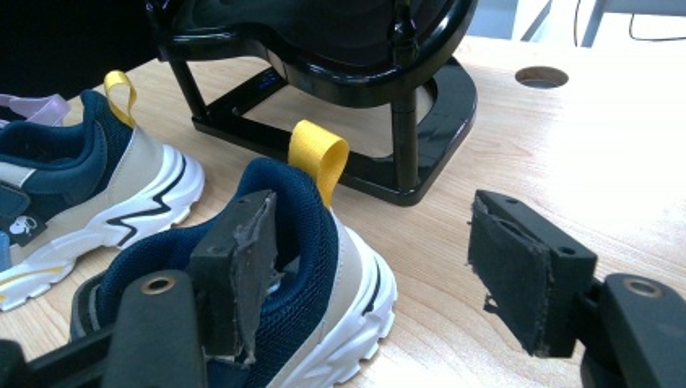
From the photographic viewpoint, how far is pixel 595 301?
0.221 feet

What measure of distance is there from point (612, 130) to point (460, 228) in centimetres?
16.8

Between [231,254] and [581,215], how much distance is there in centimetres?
24.4

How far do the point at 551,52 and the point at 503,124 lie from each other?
157mm

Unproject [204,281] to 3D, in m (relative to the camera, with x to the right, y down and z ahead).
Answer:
(-0.027, 0.017, 0.069)

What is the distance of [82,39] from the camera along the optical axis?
0.562 m

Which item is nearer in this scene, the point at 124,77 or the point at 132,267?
the point at 132,267

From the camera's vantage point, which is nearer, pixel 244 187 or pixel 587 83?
pixel 244 187

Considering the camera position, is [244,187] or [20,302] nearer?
[244,187]

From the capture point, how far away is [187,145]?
0.365 m

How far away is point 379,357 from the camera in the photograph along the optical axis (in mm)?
186

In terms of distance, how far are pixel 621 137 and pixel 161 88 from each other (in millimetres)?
520

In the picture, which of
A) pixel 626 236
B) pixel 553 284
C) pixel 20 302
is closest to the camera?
pixel 553 284

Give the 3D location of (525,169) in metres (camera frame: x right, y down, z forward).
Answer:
(0.141, -0.019, 0.271)

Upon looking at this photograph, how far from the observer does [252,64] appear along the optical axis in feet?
1.622

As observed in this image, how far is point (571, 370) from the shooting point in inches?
6.68

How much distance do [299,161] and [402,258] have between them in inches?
4.46

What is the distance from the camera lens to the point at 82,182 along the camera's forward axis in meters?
0.227

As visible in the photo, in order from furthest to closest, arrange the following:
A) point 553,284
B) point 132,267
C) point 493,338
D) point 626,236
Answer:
1. point 626,236
2. point 493,338
3. point 132,267
4. point 553,284

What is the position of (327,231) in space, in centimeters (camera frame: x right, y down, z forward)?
(-0.6, 1.5, 14.3)

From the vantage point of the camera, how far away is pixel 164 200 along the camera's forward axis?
0.872ft

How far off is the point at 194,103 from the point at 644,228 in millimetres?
392

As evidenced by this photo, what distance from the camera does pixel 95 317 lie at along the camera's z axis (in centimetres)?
11.4
